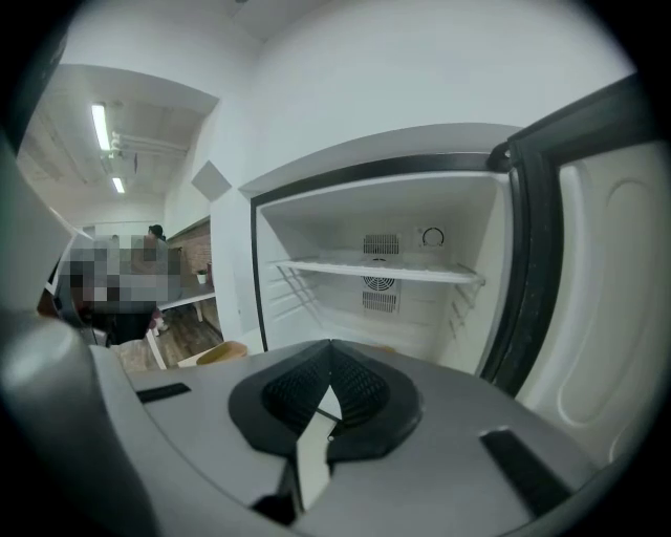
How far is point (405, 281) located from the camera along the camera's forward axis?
358 millimetres

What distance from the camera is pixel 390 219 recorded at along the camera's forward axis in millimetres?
355

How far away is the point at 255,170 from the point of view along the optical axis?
0.679 m

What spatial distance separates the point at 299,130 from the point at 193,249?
2.391m

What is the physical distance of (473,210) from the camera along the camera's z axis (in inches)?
6.80

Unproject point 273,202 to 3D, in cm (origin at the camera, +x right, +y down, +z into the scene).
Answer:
(-10.7, -10.8, 25.5)

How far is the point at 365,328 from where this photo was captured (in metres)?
0.433

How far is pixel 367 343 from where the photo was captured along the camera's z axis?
1.423 ft

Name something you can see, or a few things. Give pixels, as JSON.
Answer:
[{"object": "wire shelf", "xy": [377, 271]}]

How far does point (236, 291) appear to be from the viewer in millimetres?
843

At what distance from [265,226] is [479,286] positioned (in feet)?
1.215

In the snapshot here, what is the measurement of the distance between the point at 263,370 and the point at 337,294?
40.2 cm

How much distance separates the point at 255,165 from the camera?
2.210ft

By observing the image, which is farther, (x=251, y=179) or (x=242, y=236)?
(x=242, y=236)

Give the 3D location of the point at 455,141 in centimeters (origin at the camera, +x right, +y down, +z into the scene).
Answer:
(37.7, -38.8, 34.5)

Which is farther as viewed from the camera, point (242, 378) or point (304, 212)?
point (304, 212)

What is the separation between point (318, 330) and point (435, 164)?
49.2 centimetres

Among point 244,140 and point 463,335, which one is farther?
point 244,140
